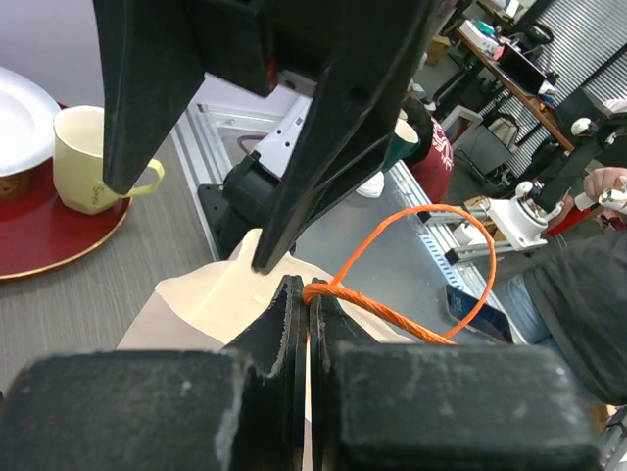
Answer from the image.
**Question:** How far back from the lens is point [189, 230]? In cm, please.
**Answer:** 54.5

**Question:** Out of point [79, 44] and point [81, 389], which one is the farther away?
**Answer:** point [79, 44]

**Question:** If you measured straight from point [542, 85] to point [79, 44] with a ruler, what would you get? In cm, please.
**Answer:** 303.3

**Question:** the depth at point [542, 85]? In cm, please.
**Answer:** 271.4

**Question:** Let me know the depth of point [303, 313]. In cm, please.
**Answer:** 10.8

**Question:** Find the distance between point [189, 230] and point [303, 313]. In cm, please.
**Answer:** 47.2

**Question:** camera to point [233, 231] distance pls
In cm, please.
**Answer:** 52.2

